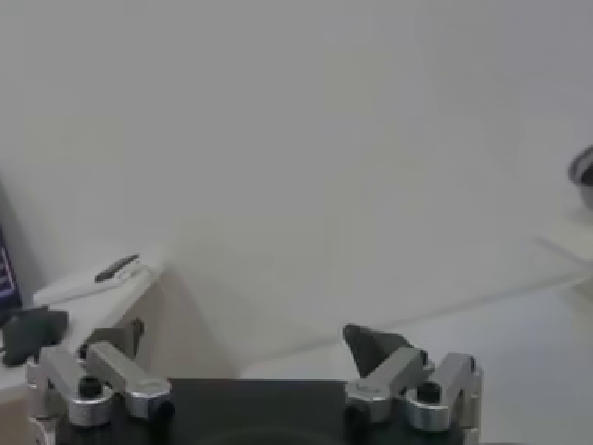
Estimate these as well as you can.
Query: Checking: how far is the spot at pixel (136, 174) from my camera right now (cm)?
Result: 76.2 cm.
Query: Distance of the spot at pixel (289, 270) from the lens (cm)?
Result: 77.6 cm.
Query: Give me the range from the camera to the spot at pixel (10, 400). I need it in cm.
Result: 47.5 cm.
